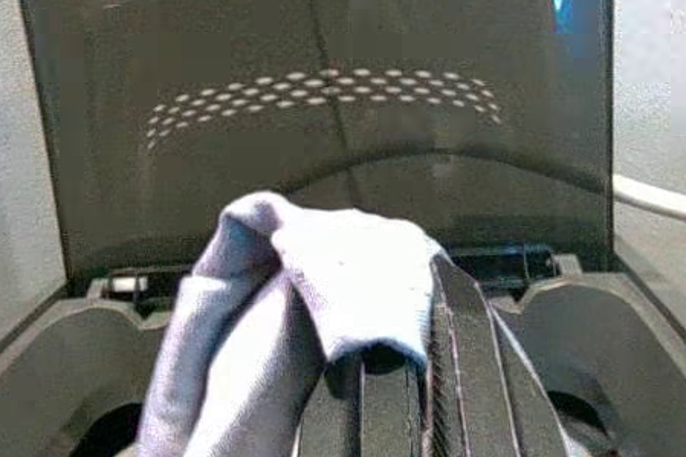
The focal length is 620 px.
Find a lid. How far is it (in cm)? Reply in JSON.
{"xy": [375, 35], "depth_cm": 43.9}
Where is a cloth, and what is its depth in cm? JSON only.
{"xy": [292, 288], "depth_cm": 9.6}
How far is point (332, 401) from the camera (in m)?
0.075
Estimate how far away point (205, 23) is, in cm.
44.2
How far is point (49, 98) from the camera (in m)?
0.456
